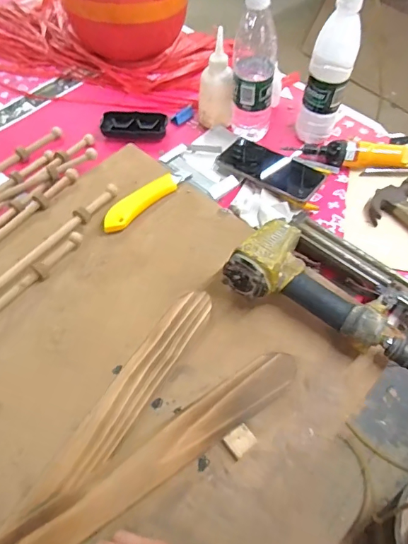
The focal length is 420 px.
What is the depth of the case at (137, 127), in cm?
71.6
